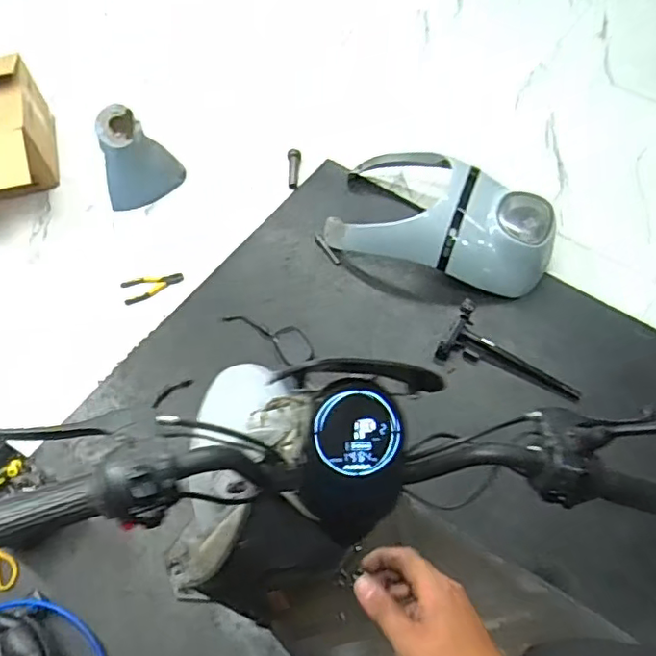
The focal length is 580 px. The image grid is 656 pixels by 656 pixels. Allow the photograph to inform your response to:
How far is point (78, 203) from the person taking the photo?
78.95 inches

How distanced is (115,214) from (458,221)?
112.8cm

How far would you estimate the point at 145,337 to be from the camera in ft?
5.758

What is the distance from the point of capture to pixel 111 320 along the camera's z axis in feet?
5.862

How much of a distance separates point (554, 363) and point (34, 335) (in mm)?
1583

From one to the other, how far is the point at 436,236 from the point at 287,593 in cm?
102.8

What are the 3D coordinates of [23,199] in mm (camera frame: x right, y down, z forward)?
(-1050, -443, 2009)

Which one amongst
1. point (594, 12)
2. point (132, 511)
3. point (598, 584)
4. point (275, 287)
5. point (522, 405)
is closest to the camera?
point (132, 511)

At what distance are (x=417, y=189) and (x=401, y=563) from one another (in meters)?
1.546

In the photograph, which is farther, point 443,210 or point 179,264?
point 179,264

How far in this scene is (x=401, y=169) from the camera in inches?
75.88

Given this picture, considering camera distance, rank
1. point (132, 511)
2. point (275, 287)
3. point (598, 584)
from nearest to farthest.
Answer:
point (132, 511), point (598, 584), point (275, 287)

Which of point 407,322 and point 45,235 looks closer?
point 407,322

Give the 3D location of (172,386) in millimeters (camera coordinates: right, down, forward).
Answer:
(-441, 165, 1655)

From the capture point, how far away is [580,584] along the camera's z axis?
1432mm

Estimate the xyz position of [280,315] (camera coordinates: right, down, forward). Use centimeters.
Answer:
(-14.4, -4.0, 176.1)

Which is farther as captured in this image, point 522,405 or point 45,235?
point 45,235

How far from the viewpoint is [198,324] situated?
5.747 ft

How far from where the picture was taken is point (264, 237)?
187.7cm

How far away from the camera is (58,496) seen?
0.440 meters

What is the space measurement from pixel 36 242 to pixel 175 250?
494mm

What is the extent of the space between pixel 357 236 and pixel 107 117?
34.51 inches

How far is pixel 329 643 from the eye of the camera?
3.443ft
